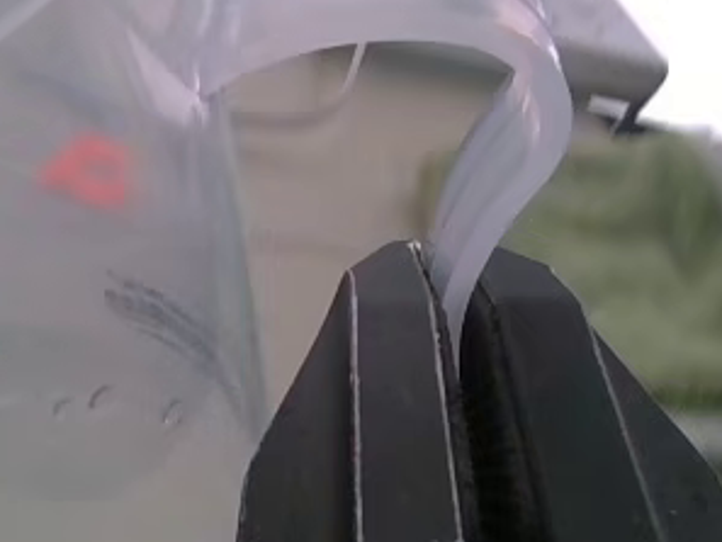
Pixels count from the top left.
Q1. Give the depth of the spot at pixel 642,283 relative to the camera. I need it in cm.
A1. 35.5 centimeters

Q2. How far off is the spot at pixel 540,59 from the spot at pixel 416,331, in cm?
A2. 2.7 centimeters

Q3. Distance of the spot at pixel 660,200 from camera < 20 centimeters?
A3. No

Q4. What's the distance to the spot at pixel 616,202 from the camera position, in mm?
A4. 381 millimeters

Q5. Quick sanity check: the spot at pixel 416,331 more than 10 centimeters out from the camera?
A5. No

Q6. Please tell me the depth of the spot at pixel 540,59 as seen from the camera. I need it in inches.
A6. 3.3 inches

